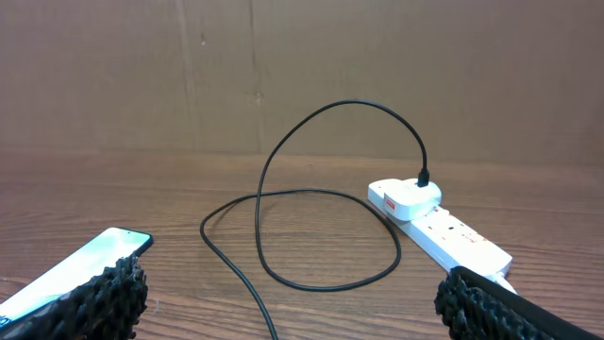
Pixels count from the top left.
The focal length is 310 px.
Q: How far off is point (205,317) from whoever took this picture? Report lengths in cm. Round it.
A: About 29 cm.
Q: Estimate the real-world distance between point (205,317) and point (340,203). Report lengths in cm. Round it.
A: About 25 cm.
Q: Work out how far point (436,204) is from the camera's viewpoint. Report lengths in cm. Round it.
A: About 39 cm.
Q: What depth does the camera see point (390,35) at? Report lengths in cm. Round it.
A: About 53 cm.
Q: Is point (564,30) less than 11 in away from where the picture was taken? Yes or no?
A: No.
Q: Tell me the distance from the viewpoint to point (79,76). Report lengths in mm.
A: About 641 mm.
